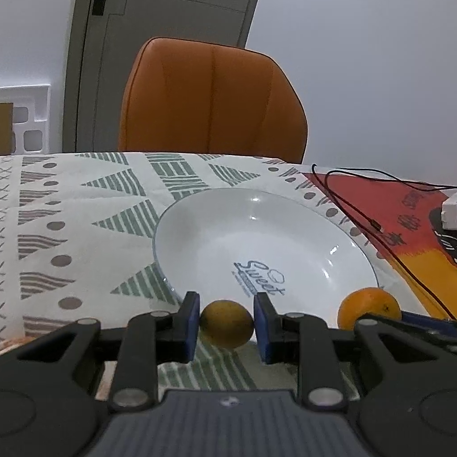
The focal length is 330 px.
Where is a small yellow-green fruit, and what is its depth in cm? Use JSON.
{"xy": [226, 323], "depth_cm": 12.6}
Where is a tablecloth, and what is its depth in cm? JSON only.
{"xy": [9, 227], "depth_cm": 26.9}
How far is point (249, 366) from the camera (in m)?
0.226
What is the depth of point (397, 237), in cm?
46.0
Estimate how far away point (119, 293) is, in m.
0.250
